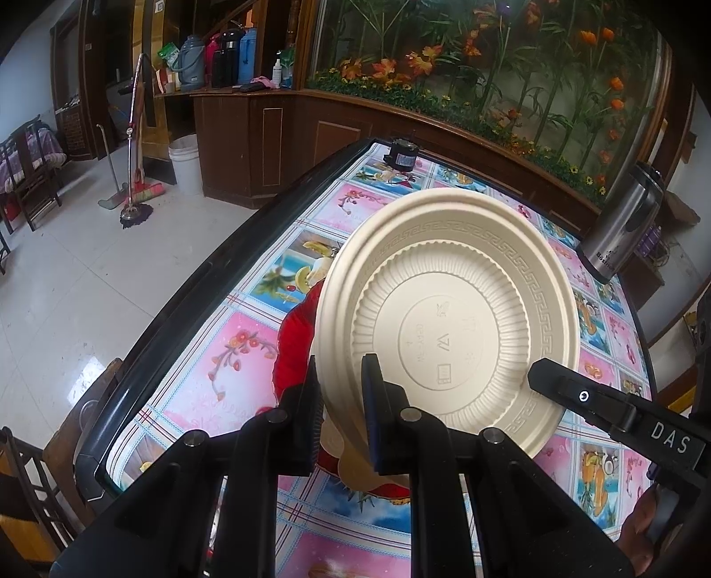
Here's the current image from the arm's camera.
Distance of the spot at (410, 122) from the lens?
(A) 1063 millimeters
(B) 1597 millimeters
(A) 1063 millimeters
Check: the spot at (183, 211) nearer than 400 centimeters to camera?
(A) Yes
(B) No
(A) Yes
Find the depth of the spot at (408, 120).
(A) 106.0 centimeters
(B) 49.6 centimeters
(A) 106.0 centimeters
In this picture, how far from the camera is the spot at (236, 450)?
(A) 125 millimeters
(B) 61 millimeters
(B) 61 millimeters
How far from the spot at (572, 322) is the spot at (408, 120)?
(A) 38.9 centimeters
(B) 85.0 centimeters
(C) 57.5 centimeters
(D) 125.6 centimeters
(D) 125.6 centimeters
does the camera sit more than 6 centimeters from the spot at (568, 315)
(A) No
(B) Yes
(B) Yes
